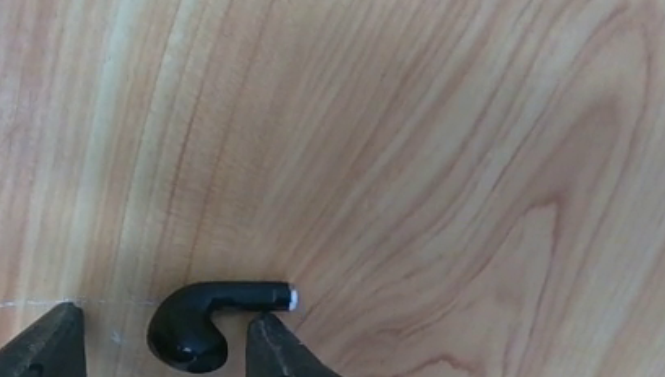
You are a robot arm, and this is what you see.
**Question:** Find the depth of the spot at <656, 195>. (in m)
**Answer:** 0.156 m

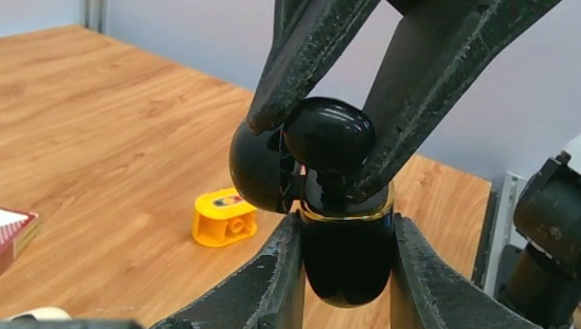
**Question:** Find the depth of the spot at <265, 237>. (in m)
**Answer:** 0.493 m

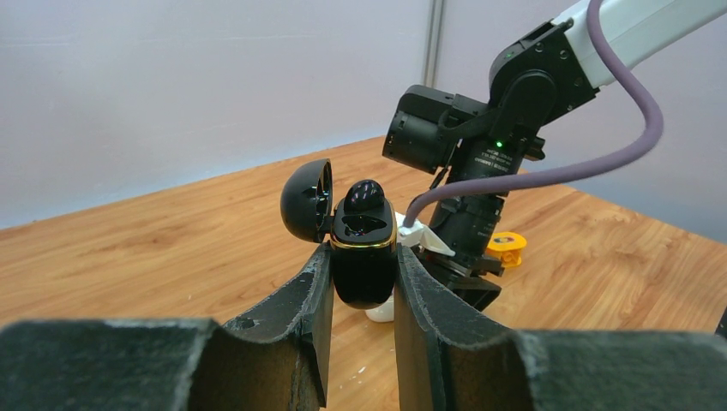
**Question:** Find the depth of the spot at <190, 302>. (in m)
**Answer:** 0.418 m

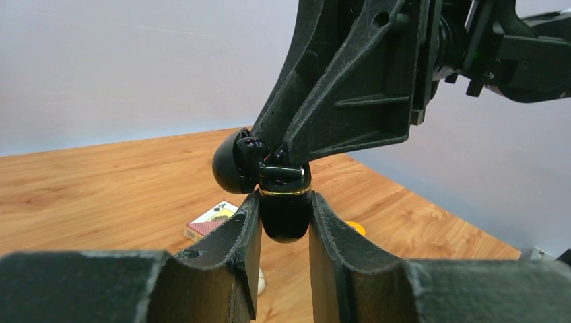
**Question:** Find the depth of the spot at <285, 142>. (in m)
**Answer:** 0.125 m

